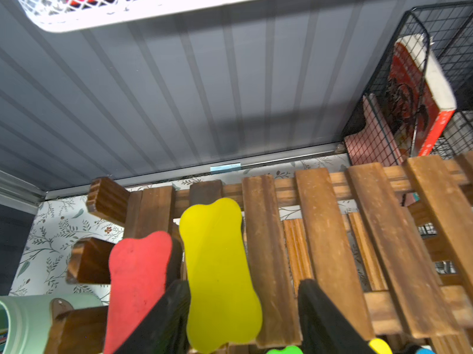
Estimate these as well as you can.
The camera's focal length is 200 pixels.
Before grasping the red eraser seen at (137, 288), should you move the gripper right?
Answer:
no
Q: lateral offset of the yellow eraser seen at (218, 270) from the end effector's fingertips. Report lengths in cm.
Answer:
1.2 centimetres to the left
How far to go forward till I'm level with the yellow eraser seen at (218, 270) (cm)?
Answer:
about 1.3 centimetres
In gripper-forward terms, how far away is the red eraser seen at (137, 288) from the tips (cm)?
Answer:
about 1.0 centimetres
